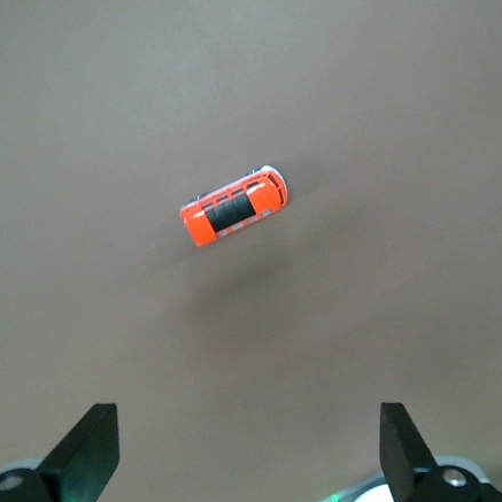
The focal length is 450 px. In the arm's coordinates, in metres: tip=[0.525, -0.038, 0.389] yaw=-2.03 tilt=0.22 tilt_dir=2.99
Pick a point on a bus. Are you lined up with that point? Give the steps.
Bus: at (233, 207)
Going straight down, the gripper lands at: (246, 209)
Gap right in the image ≈ -0.015 m
Gap up in the image ≈ 0.003 m
Image right, in the arm's axes = (cos(yaw), sin(yaw)) = (cos(-2.03), sin(-2.03)) = (-0.443, -0.896)
Image up, in the arm's axes = (-sin(yaw), cos(yaw)) = (0.896, -0.443)
Move = gap right × image right + gap up × image up = -0.015 × (-0.443, -0.896) + 0.003 × (0.896, -0.443) = (0.009, 0.012) m
Target = tip + move = (0.525, -0.038) + (0.009, 0.012) = (0.534, -0.026) m
Length of the move = √(0.009² + 0.012²) = 0.015 m
Lined up (within 0.02 m)? 0.015 < 0.02, so yes
